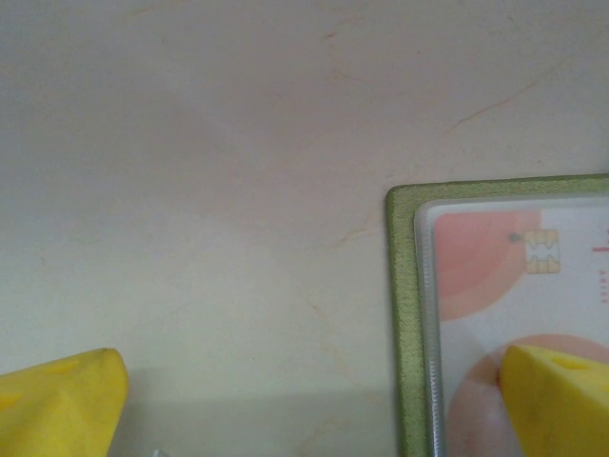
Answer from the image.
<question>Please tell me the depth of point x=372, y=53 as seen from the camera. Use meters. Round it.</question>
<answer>0.11 meters.</answer>
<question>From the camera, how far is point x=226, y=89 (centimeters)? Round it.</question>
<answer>11 centimeters.</answer>
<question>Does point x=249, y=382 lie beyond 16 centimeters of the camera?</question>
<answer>No.</answer>
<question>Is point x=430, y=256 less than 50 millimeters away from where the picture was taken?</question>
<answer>No.</answer>
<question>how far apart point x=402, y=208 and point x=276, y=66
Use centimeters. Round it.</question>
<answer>6 centimeters.</answer>
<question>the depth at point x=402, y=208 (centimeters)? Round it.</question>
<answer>10 centimeters.</answer>
